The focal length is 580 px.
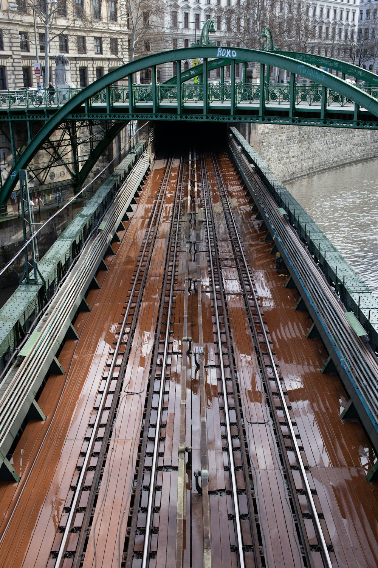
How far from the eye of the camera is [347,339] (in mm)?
13758

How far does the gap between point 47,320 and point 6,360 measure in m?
1.43

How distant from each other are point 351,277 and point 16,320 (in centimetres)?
903

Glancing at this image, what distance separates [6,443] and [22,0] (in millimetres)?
48355

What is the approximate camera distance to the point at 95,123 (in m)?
35.5

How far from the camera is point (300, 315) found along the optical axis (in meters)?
18.2

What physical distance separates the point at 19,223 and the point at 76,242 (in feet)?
38.5

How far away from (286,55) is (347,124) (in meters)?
8.15

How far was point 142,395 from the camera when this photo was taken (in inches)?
558

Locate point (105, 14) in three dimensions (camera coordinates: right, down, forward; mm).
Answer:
(-8909, -28577, 62156)

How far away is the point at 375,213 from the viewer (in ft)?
143

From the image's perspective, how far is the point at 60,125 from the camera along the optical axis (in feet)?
113

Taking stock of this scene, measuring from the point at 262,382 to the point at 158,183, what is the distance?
23.4 m

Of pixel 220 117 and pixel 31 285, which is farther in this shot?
pixel 220 117

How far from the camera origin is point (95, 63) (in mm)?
62062

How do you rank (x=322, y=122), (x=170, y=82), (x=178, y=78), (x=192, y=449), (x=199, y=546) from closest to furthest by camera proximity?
(x=199, y=546), (x=192, y=449), (x=322, y=122), (x=178, y=78), (x=170, y=82)

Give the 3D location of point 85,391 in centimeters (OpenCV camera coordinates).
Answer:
(-257, 266, 1448)

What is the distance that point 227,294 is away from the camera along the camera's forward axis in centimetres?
1980

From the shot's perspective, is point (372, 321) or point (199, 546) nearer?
point (199, 546)

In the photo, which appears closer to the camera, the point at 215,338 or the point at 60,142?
the point at 215,338

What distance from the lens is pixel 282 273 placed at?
2148 centimetres

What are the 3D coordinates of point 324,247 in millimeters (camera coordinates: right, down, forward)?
(4388, -1197, 18969)

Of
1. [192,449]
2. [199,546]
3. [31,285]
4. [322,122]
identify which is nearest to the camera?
[199,546]
